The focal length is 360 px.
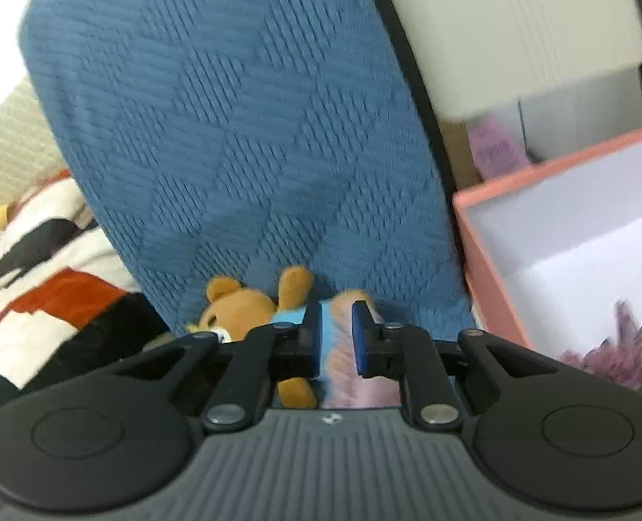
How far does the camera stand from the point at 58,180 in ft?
2.025

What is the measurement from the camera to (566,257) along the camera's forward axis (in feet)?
1.006

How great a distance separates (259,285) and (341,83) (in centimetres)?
20.5

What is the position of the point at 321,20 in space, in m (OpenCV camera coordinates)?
(-0.001, -0.181, 0.232)

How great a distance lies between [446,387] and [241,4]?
11.48 inches

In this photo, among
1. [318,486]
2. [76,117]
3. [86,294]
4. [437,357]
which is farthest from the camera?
[86,294]

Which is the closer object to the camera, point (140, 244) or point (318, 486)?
point (318, 486)

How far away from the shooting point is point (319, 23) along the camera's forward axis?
0.764 ft

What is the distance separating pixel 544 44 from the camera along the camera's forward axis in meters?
0.249

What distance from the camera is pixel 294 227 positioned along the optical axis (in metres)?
0.322

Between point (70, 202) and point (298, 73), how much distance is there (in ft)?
1.842

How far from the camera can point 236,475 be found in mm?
48

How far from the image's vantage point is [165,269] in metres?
0.375

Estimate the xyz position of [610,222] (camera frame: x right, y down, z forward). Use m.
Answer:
(0.303, -0.035, 0.291)

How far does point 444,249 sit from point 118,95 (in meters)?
0.334

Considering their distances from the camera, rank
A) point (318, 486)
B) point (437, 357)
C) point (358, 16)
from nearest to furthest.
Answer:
point (318, 486)
point (437, 357)
point (358, 16)

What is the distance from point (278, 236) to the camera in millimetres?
329

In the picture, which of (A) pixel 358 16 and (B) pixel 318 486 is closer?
(B) pixel 318 486

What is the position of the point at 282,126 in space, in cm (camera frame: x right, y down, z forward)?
(-3.2, -10.9, 28.1)

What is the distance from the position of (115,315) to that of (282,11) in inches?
14.05

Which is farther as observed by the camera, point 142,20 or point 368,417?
point 142,20

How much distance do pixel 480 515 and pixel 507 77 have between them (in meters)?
0.342

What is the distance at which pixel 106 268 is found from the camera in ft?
1.351
